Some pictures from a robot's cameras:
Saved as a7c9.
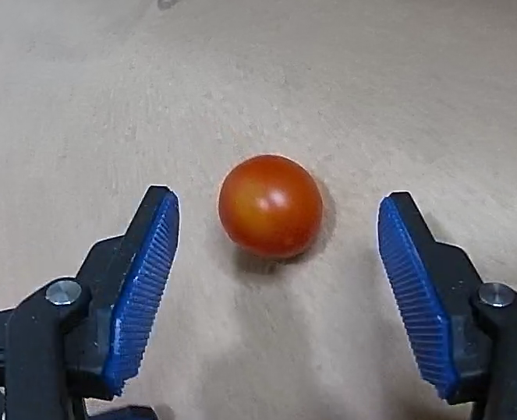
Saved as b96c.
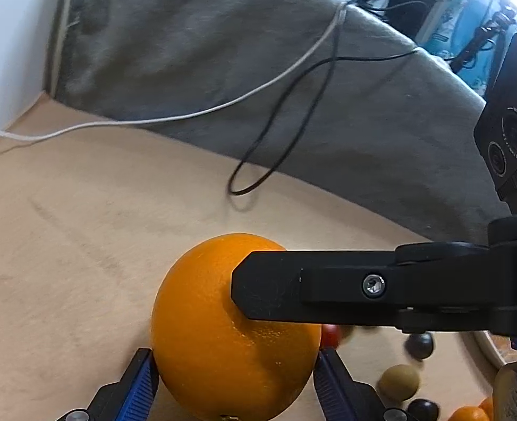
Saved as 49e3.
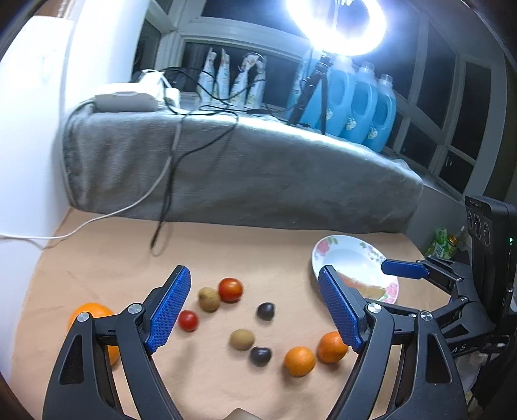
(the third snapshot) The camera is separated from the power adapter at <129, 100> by 0.23 meters.
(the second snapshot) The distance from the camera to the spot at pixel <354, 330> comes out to 0.21 meters.
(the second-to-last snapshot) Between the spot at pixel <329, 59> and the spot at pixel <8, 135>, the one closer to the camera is the spot at pixel <8, 135>.
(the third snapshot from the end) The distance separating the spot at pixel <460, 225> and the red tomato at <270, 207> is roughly 0.06 meters.
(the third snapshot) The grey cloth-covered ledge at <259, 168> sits 0.32 meters from the camera.
